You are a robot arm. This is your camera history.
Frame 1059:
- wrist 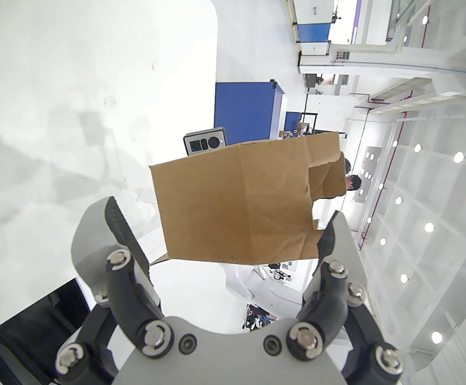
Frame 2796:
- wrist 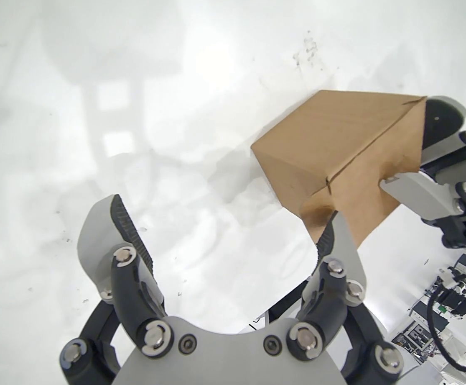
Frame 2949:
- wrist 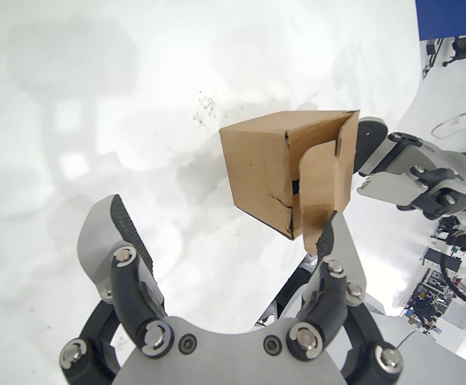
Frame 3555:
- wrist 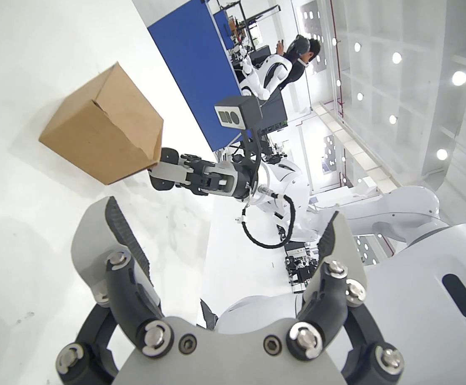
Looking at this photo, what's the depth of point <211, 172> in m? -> 0.3 metres
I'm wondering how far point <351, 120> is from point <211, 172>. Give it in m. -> 7.7 metres
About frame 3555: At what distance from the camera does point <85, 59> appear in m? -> 0.3 metres
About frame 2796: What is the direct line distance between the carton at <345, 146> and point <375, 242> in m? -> 2.6 metres
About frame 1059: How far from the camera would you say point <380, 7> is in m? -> 5.0 metres
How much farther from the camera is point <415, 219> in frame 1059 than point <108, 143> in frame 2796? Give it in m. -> 5.2 metres
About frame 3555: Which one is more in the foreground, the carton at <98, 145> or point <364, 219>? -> The carton at <98, 145>
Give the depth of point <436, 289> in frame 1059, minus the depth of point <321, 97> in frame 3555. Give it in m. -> -2.7 metres
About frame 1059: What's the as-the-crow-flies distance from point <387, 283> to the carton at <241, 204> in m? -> 7.8 metres
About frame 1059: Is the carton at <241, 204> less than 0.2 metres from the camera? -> Yes
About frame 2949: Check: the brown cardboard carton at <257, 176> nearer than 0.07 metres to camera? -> No
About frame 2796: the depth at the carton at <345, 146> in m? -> 0.1 metres
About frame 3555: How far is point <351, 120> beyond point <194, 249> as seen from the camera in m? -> 6.1 metres
